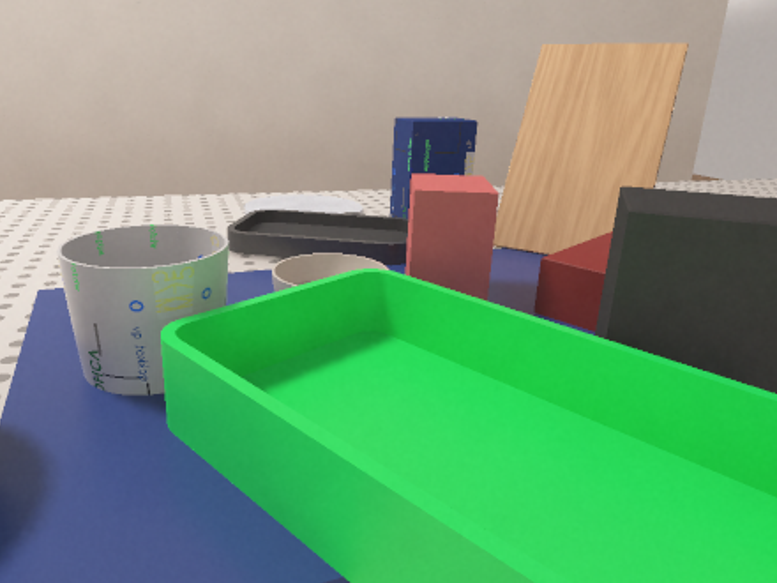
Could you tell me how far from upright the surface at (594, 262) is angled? 88°
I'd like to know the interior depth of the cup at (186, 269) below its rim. 0.037 metres
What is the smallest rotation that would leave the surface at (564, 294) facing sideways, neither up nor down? 0°
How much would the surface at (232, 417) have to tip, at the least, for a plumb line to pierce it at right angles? 90°
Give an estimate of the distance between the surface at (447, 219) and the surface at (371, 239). 0.119 metres
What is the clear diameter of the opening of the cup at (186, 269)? 0.055 metres
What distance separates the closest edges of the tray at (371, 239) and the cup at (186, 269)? 0.116 metres
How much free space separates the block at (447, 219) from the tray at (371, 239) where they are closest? 0.020 metres
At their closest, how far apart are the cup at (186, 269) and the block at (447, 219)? 0.090 metres
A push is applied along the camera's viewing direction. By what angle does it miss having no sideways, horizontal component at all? 70°
